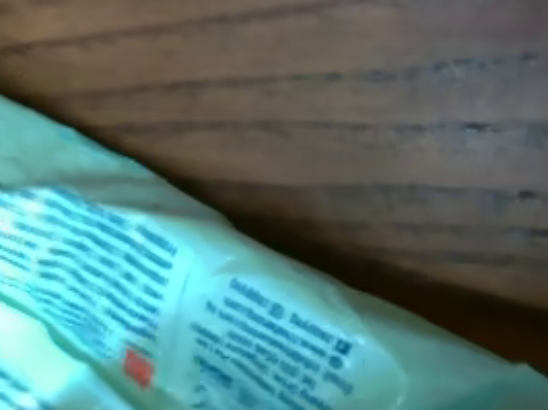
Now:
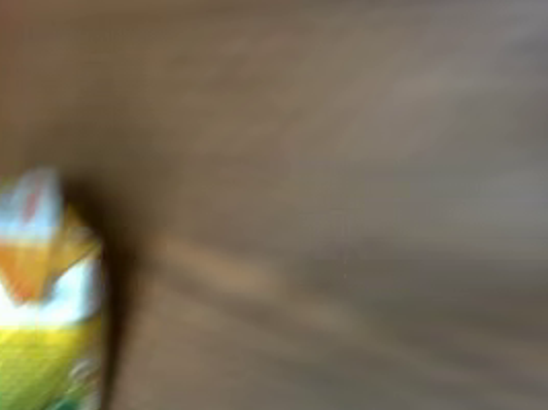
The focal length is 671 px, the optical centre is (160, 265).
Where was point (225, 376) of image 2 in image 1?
out of view
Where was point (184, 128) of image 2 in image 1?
out of view
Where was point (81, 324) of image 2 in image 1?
out of view
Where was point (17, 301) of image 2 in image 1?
out of view
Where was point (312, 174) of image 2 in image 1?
out of view
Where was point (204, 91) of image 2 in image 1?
out of view
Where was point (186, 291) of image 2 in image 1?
out of view
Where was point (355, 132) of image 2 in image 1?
out of view
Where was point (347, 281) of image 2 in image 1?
out of view
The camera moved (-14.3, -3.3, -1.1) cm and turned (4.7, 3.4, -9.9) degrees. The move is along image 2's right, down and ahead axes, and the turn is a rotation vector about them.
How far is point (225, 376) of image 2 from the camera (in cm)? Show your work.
Same point in image 1: out of view, so can't triangulate
Depth by eye ≈ 20.2 cm
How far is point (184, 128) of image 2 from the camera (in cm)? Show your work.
Same point in image 1: out of view, so can't triangulate
Depth by eye ≈ 20.0 cm
